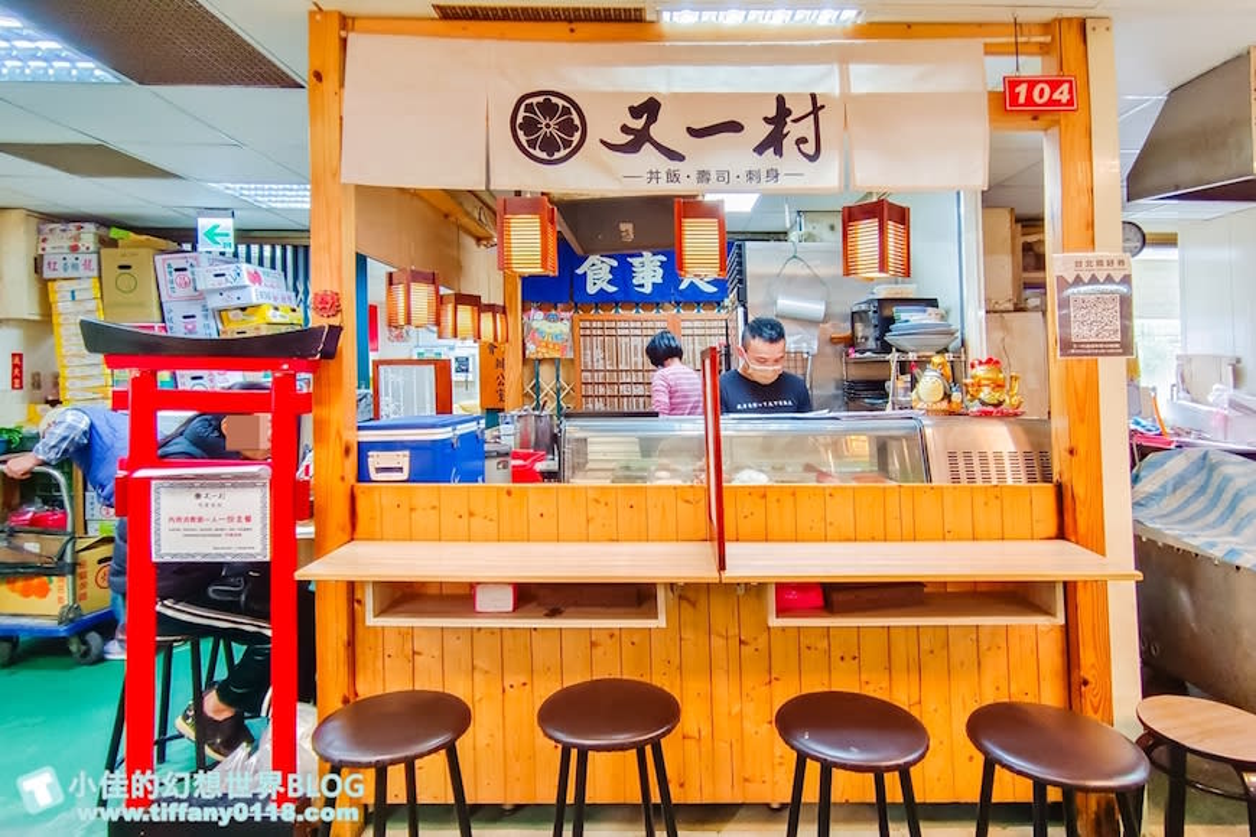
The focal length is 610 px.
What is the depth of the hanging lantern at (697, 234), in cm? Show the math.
Edges: (700, 199), (700, 279)
Real size ~ 37.3 cm
Size in the image = 279 - 199 = 80 px
Depth = focal length * real size / size in the image = 610 * 37.3 / 80 = 284.4 cm
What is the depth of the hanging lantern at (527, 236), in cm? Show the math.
Edges: (527, 196), (527, 276)
Real size ~ 36.4 cm
Size in the image = 276 - 196 = 80 px
Depth = focal length * real size / size in the image = 610 * 36.4 / 80 = 277.6 cm
